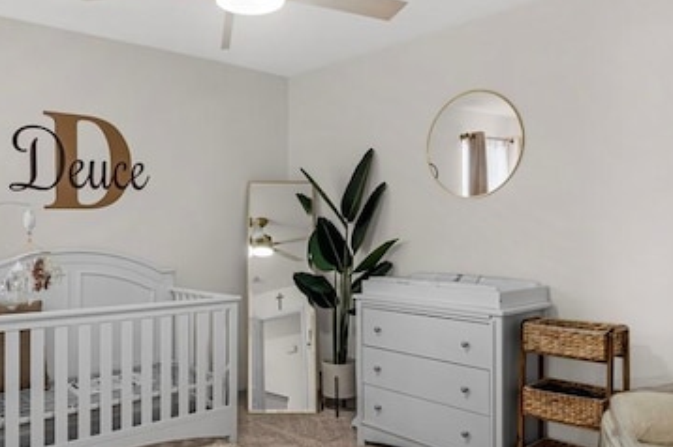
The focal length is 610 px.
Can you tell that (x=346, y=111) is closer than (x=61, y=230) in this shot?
No

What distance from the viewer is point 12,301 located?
2.96 meters

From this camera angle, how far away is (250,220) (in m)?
4.16

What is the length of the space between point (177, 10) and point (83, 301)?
1689 millimetres

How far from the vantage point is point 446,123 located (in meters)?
3.60

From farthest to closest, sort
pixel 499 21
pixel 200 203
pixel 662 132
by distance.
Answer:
pixel 200 203 > pixel 499 21 > pixel 662 132

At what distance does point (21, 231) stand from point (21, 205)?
145mm

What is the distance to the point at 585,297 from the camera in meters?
3.07

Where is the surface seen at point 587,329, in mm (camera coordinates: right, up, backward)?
(1065, -460, -2782)

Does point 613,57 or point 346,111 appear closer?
point 613,57

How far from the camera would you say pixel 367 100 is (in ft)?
13.2

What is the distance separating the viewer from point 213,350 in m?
3.19

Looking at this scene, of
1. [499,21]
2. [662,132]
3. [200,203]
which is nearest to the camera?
[662,132]

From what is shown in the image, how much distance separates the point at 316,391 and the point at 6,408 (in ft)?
6.62

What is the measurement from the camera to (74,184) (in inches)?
133

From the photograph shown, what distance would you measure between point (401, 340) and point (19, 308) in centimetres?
196

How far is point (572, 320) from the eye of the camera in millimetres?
3083

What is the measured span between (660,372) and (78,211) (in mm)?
3027

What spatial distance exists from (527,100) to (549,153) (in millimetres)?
302

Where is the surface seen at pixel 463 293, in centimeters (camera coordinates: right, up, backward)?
(60, -34, -303)

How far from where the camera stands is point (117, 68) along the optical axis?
3583 mm

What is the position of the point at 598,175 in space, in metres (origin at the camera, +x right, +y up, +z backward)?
(1.20, 0.22, -3.03)
